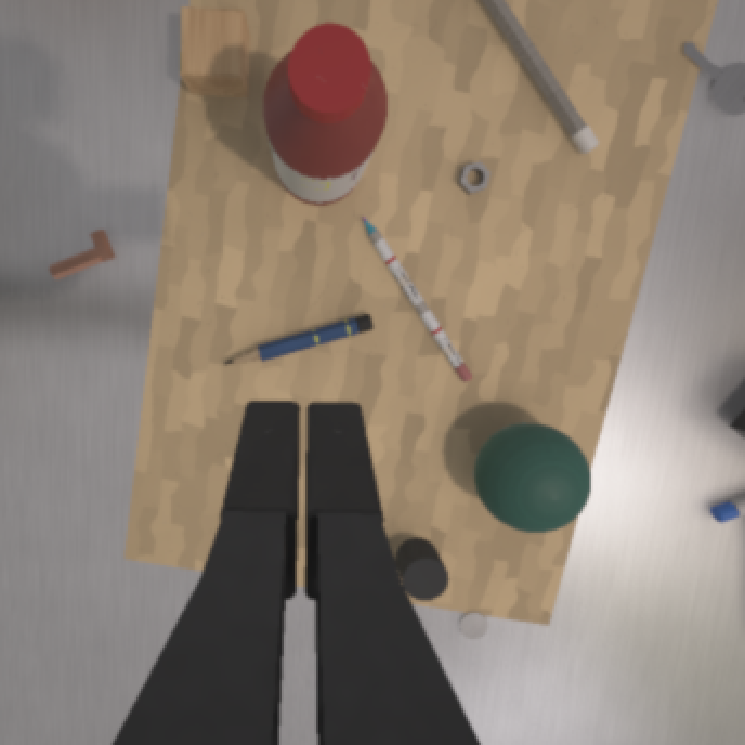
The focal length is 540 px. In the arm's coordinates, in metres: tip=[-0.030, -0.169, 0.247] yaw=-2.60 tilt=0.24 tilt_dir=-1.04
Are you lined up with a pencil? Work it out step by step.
Pencil: pixel (306, 338)
Going straight down, the gripper lands at: (304, 328)
Offset right in the picture ~ 0.001 m
Offset up in the picture ~ -0.006 m
Picture right, in the arm's axes = (cos(yaw), sin(yaw)) = (cos(-2.60), sin(-2.60)) = (-0.857, -0.516)
Picture up, in the arm's axes = (-sin(yaw), cos(yaw)) = (0.516, -0.857)
Move = offset right * picture right + offset up * picture up = 0.001 * (-0.857, -0.516) + (-0.006) * (0.516, -0.857) = (-0.004, 0.005) m
Target = tip + move = (-0.030, -0.169) + (-0.004, 0.005) = (-0.034, -0.164) m
Distance to move = sqrt((-0.004)**2 + 0.005**2) = 0.006 m
Lined up (within 0.02 m)? 0.006 < 0.02, so yes
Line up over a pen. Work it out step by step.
Pen: pixel (416, 302)
Going straight down, the gripper lands at: (304, 328)
Offset right in the picture ~ 0.070 m
Offset up in the picture ~ 0.017 m
Picture right, in the arm's axes = (cos(yaw), sin(yaw)) = (cos(-2.60), sin(-2.60)) = (-0.857, -0.516)
Picture up, in the arm's axes = (-sin(yaw), cos(yaw)) = (0.516, -0.857)
Move = offset right * picture right + offset up * picture up = 0.070 * (-0.857, -0.516) + 0.017 * (0.516, -0.857) = (-0.051, -0.051) m
Target = tip + move = (-0.030, -0.169) + (-0.051, -0.051) = (-0.081, -0.220) m
Distance to move = sqrt((-0.051)**2 + (-0.051)**2) = 0.072 m
Already lined up (within 0.02 m)? 0.072 >= 0.02, so no
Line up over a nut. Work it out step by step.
Nut: pixel (464, 178)
Going straight down, the gripper lands at: (304, 328)
Offset right in the picture ~ 0.096 m
Offset up in the picture ~ 0.092 m
Picture right, in the arm's axes = (cos(yaw), sin(yaw)) = (cos(-2.60), sin(-2.60)) = (-0.857, -0.516)
Picture up, in the arm's axes = (-sin(yaw), cos(yaw)) = (0.516, -0.857)
Move = offset right * picture right + offset up * picture up = 0.096 * (-0.857, -0.516) + 0.092 * (0.516, -0.857) = (-0.035, -0.128) m
Target = tip + move = (-0.030, -0.169) + (-0.035, -0.128) = (-0.065, -0.297) m
Distance to move = sqrt((-0.035)**2 + (-0.128)**2) = 0.133 m
Already lined up (within 0.02 m)? 0.133 >= 0.02, so no
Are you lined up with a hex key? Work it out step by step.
Hex key: pixel (85, 258)
Going straight down, the gripper lands at: (304, 328)
Offset right in the picture ~ -0.137 m
Offset up in the picture ~ 0.042 m
Picture right, in the arm's axes = (cos(yaw), sin(yaw)) = (cos(-2.60), sin(-2.60)) = (-0.857, -0.516)
Picture up, in the arm's axes = (-sin(yaw), cos(yaw)) = (0.516, -0.857)
Move = offset right * picture right + offset up * picture up = -0.137 * (-0.857, -0.516) + 0.042 * (0.516, -0.857) = (0.139, 0.035) m
Target = tip + move = (-0.030, -0.169) + (0.139, 0.035) = (0.109, -0.134) m
Distance to move = sqrt(0.139**2 + 0.035**2) = 0.143 m
Lined up (within 0.02 m)? 0.143 >= 0.02, so no
